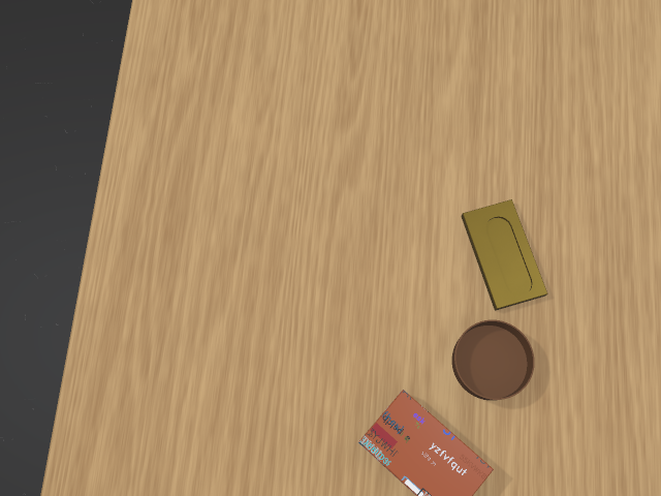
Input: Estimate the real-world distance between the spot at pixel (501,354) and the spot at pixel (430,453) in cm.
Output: Roughly 11 cm.
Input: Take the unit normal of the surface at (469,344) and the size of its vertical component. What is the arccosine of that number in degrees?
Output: Roughly 0°.
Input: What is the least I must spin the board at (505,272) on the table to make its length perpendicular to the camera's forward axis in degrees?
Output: Roughly 74°.
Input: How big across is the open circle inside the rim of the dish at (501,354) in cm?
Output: Roughly 6 cm.
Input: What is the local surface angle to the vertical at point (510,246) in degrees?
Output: Roughly 89°.
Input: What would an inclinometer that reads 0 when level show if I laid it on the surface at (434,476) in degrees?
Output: Roughly 0°.
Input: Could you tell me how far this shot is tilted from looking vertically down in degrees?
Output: Roughly 16°.
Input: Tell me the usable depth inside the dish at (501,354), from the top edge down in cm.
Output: Roughly 2 cm.
